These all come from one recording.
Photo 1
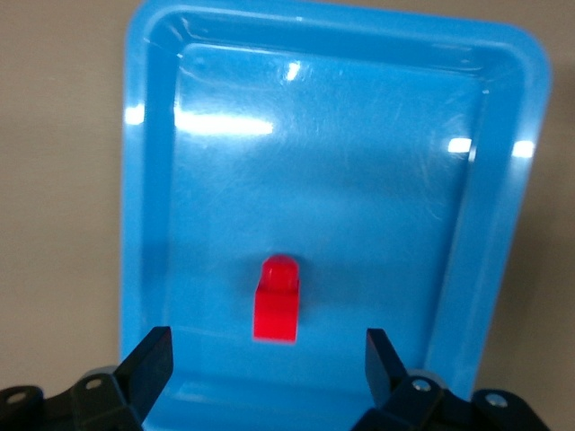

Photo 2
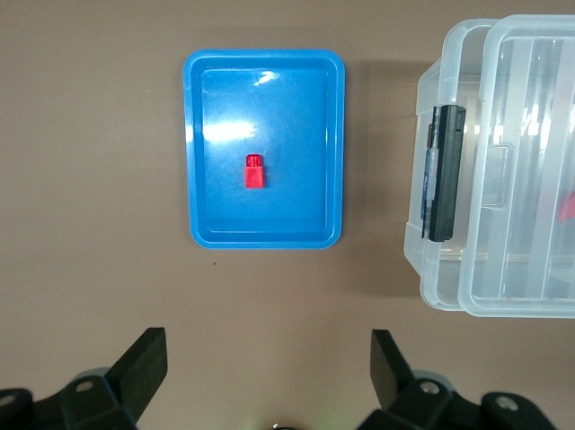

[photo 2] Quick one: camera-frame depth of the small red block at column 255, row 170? 59.0 cm
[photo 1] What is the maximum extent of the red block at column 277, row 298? 6.3 cm
